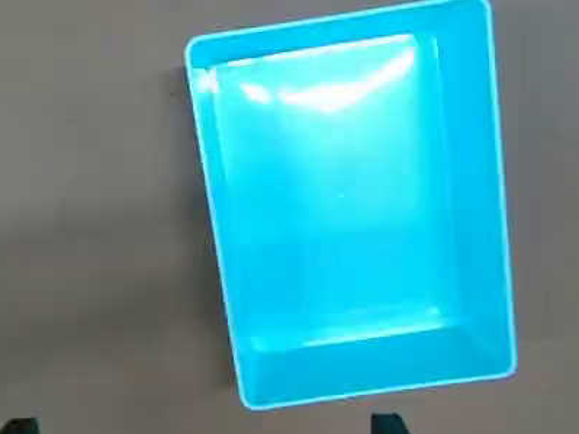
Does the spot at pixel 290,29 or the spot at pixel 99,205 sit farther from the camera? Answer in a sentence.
Of the spot at pixel 290,29 and the spot at pixel 99,205, the one with the larger depth is the spot at pixel 99,205.
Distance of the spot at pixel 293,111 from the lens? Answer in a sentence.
From the look of it, the spot at pixel 293,111 is 0.548 m from the camera.
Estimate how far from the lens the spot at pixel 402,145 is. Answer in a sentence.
Along the camera's viewing axis, the spot at pixel 402,145 is 0.560 m out.
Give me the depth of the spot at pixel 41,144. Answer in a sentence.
The distance from the camera to the spot at pixel 41,144 is 0.537 m.
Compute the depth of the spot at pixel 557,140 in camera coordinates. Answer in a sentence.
The camera is separated from the spot at pixel 557,140 by 0.567 m.
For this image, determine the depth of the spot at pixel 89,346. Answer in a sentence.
From the viewpoint of this photo, the spot at pixel 89,346 is 0.572 m away.
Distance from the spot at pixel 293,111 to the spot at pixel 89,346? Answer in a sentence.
Measured in 3D, the distance from the spot at pixel 89,346 to the spot at pixel 293,111 is 0.321 m.
